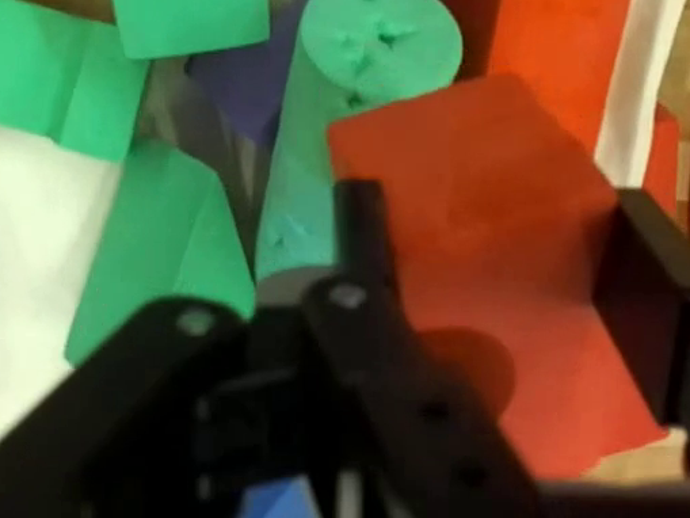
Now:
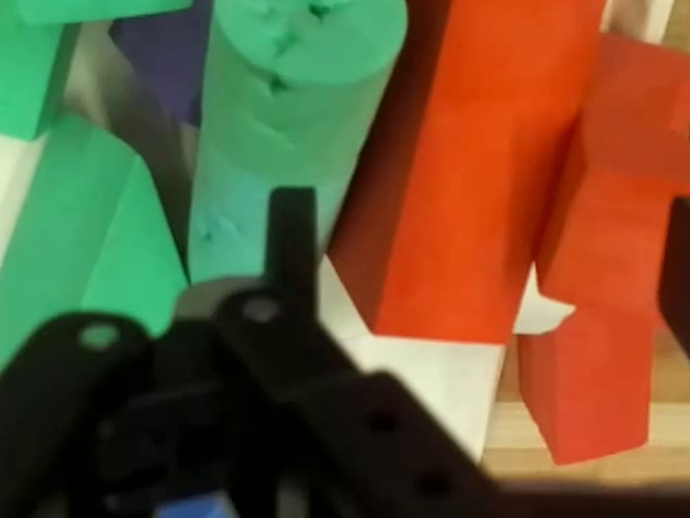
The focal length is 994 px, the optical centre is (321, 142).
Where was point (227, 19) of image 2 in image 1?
[311, 47]
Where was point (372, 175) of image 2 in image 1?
hidden
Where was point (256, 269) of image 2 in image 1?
[330, 262]
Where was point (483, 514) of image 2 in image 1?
on the gripper
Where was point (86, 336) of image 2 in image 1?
on the gripper
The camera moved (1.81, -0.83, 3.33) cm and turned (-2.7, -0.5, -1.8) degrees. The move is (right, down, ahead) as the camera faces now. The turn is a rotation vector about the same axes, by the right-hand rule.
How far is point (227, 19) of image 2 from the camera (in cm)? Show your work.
In image 1: (311, 47)
Lens distortion: small
With the camera's turn undone = (311, 47) rotated by (2.7, 0.5, 1.8) degrees = (323, -1)
Parallax in x = 323 - 227 = 96 px
Pixels from centre = 323 - 321 = 2 px
Depth = (focal length * move right - pixels from centre * move ahead) / parallax = (994 * 1.81 - 2 * 3.33) / 96 = (1799.14 - 6.66) / 96 = 1792.48 / 96 = 18.7 cm
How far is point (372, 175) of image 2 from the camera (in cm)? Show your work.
In image 1: hidden, so can't triangulate
Estimated depth ≈ 23.8 cm
